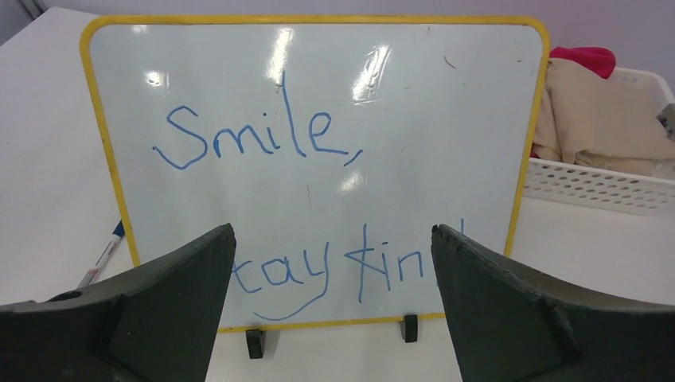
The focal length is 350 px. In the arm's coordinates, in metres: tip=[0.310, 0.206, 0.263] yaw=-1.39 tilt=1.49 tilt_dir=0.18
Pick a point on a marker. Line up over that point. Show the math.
Marker: at (106, 254)
Spot straight below the gripper: (326, 345)
Gap right in the picture ≈ -0.258 m
Gap up in the picture ≈ 0.095 m
Picture right, in the arm's axes = (cos(yaw), sin(yaw)) = (cos(-1.39), sin(-1.39)) = (0.180, -0.984)
Picture up, in the arm's axes = (-sin(yaw), cos(yaw)) = (0.984, 0.180)
Move = gap right · picture right + gap up · picture up = -0.258 · (0.180, -0.984) + 0.095 · (0.984, 0.180) = (0.047, 0.271) m
Goal = tip + move = (0.310, 0.206) + (0.047, 0.271) = (0.357, 0.477) m
Distance to move = √(0.047² + 0.271²) = 0.275 m
Already lined up (within 0.02 m)? 0.275 ≥ 0.02, so no
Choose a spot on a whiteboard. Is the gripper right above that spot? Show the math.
Whiteboard: at (329, 131)
Spot straight below the gripper: (326, 345)
Gap right in the picture ≈ -0.002 m
Gap up in the picture ≈ 0.123 m
Picture right, in the arm's axes = (cos(yaw), sin(yaw)) = (cos(-1.39), sin(-1.39)) = (0.180, -0.984)
Picture up, in the arm's axes = (-sin(yaw), cos(yaw)) = (0.984, 0.180)
Move = gap right · picture right + gap up · picture up = -0.002 · (0.180, -0.984) + 0.123 · (0.984, 0.180) = (0.121, 0.024) m
Goal = tip + move = (0.310, 0.206) + (0.121, 0.024) = (0.431, 0.230) m
Distance to move = √(0.121² + 0.024²) = 0.123 m
Lined up (within 0.02 m)? 0.123 ≥ 0.02, so no
